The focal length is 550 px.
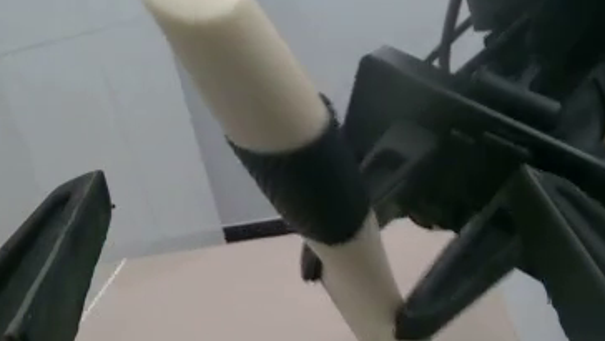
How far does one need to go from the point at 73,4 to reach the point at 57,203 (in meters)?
0.943

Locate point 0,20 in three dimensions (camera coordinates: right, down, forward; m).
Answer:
(-0.415, -0.206, 0.733)

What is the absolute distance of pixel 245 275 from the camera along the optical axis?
2.802 feet

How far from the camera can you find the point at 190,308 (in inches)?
31.05

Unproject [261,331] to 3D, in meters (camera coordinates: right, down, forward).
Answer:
(-0.055, 0.215, 0.705)

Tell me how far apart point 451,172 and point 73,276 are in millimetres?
155

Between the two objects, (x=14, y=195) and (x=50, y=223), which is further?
(x=14, y=195)

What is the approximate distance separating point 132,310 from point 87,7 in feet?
1.815

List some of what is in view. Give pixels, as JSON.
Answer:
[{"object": "band", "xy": [300, 172]}]

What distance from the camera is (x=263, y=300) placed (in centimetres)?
77.8

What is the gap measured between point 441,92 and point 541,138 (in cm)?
3.9

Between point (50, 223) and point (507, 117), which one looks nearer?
point (50, 223)

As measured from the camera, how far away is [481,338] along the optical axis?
62.2 cm

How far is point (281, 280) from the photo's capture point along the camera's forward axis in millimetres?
811

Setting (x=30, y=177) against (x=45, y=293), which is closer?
(x=45, y=293)

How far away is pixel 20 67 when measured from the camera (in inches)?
30.36

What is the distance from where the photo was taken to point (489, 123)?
20.6 centimetres

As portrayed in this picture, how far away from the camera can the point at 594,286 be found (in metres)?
0.096
